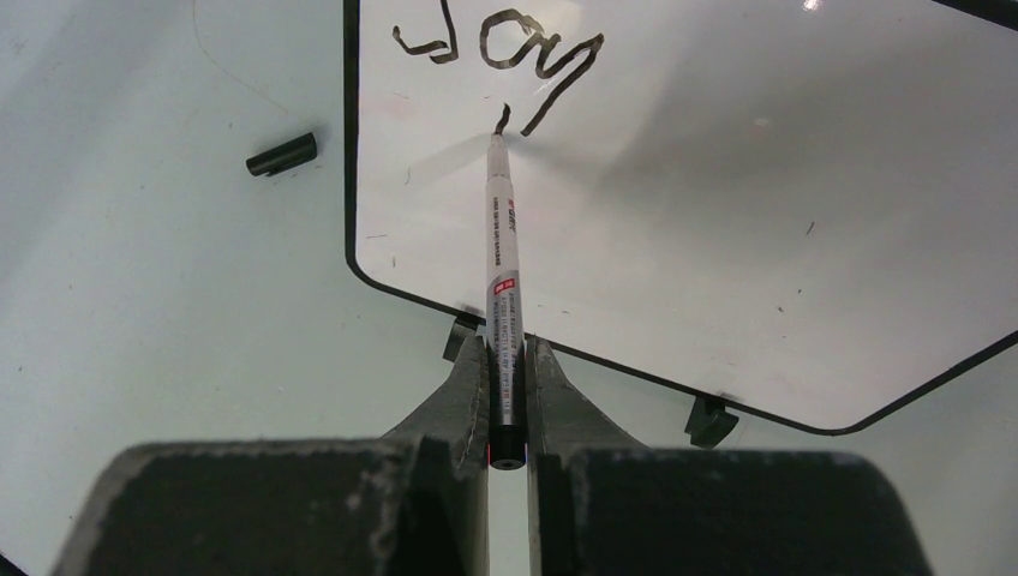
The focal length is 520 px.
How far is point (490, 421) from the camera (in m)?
0.085
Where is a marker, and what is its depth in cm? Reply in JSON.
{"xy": [503, 222], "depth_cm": 17.0}
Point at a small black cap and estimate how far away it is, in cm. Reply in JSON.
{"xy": [298, 150], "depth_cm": 30.4}
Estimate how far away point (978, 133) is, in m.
0.166
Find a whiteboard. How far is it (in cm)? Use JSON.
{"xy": [765, 167], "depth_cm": 18.9}
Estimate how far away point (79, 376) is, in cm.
30.2
